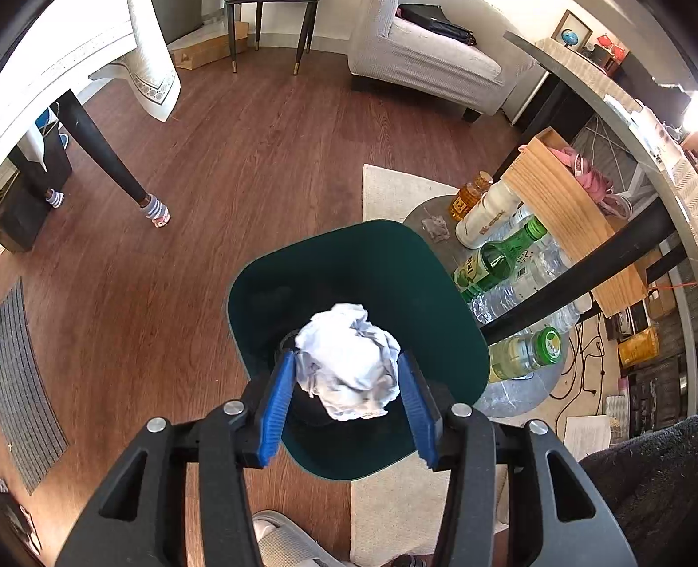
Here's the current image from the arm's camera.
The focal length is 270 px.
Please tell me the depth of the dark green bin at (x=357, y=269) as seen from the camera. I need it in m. 0.370 meters
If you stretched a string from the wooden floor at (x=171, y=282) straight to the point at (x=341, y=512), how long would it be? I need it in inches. 22.6 inches
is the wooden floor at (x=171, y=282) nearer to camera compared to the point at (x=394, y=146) Yes
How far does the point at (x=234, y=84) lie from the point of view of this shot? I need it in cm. 84.8 centimeters
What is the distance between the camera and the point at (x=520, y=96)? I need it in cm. 109.7 centimeters
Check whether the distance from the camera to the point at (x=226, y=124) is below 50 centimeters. No
